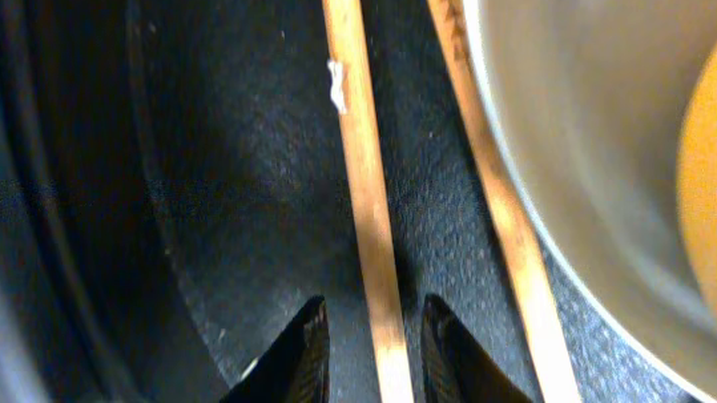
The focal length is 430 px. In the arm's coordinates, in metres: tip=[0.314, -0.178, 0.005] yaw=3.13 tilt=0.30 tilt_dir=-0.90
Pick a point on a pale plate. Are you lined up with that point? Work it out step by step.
Pale plate: at (604, 1)
Where the gripper would land: (379, 302)
Error right in the picture ~ 0.039 m
Error up in the picture ~ 0.064 m
Picture right, in the arm's axes = (cos(yaw), sin(yaw)) = (cos(3.13), sin(3.13)) = (-1.000, 0.012)
Picture up, in the arm's axes = (-sin(yaw), cos(yaw)) = (-0.012, -1.000)
Move = error right * picture right + error up * picture up = 0.039 * (-1.000, 0.012) + 0.064 * (-0.012, -1.000) = (-0.040, -0.064) m
Target = tip + move = (0.314, -0.178) + (-0.040, -0.064) = (0.274, -0.242) m
Distance to move = sqrt((-0.040)**2 + (-0.064)**2) = 0.075 m
Lined up (within 0.02 m)? 0.075 >= 0.02, so no
